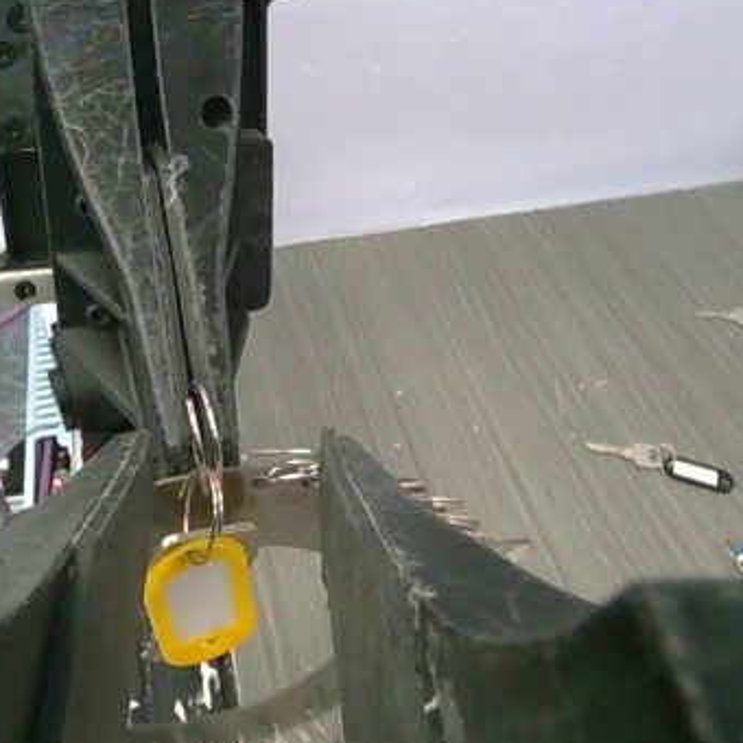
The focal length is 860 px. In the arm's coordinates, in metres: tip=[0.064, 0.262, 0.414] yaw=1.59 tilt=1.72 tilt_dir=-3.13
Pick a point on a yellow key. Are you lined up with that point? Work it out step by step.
Yellow key: at (197, 599)
Where the gripper would land, going straight down: (243, 566)
Gap right in the image ≈ -0.009 m
Gap up in the image ≈ -0.005 m
Image right, in the arm's axes = (cos(yaw), sin(yaw)) = (cos(1.59), sin(1.59)) = (-0.019, 1.000)
Image up, in the arm's axes = (-sin(yaw), cos(yaw)) = (-1.000, -0.019)
Move = gap right × image right + gap up × image up = -0.009 × (-0.019, 1.000) + (-0.005) × (-1.000, -0.019) = (0.005, -0.009) m
Target = tip + move = (0.064, 0.262) + (0.005, -0.009) = (0.069, 0.253) m
Distance to move = √(0.005² + (-0.009)²) = 0.010 m
Lined up (within 0.02 m)? 0.010 < 0.02, so yes
